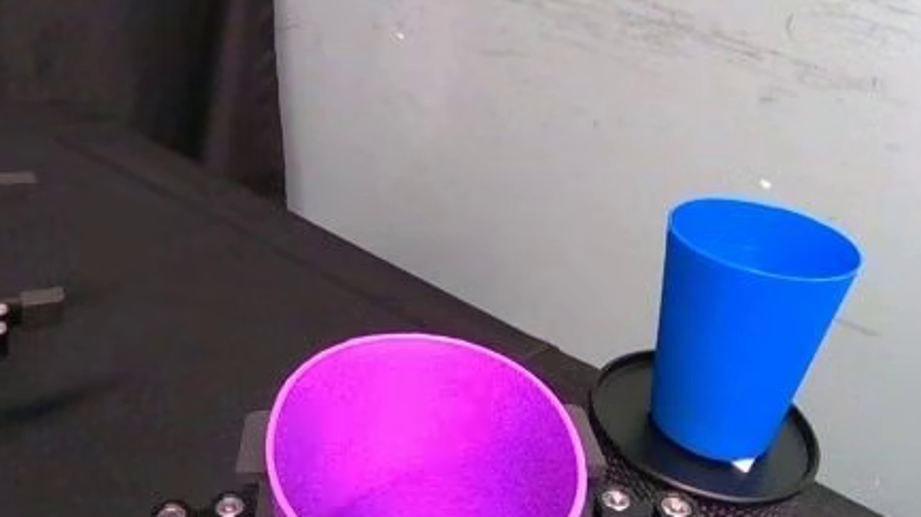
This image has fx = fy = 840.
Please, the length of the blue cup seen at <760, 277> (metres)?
0.10
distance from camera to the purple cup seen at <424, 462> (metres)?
0.17
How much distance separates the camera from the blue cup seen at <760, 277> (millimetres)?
265
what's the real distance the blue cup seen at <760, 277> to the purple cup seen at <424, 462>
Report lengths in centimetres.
15
